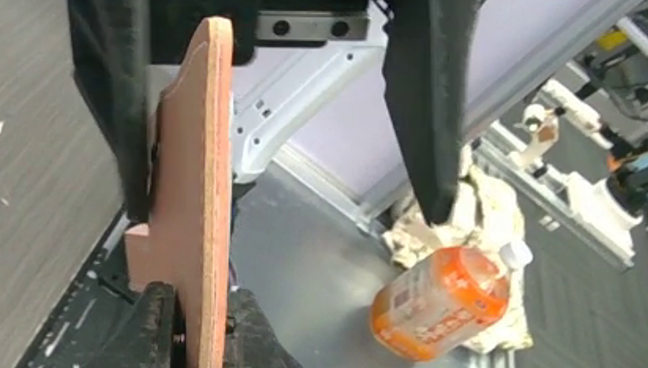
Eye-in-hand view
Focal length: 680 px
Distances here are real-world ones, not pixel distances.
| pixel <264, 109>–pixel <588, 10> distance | 43 centimetres. |
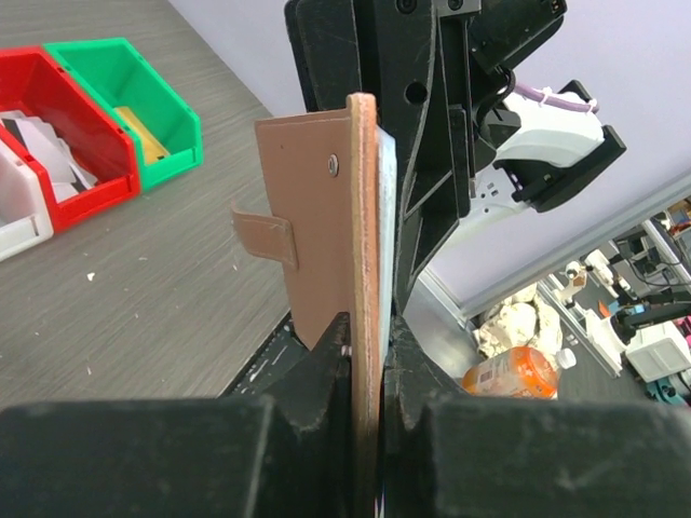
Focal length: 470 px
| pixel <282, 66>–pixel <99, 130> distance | 44 centimetres. |
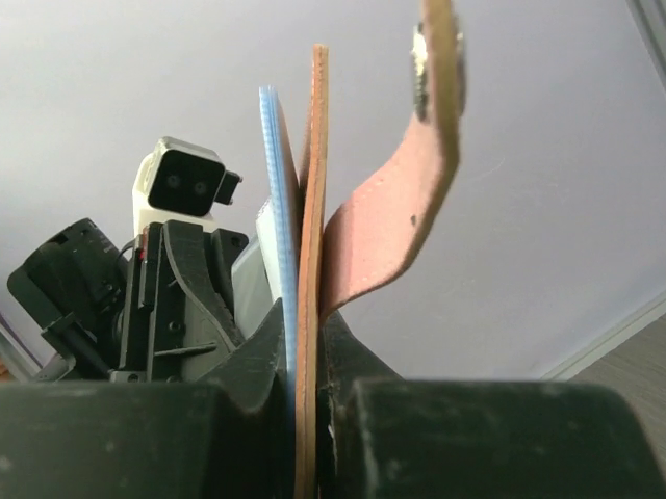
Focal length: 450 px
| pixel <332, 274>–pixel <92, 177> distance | 60 centimetres. |
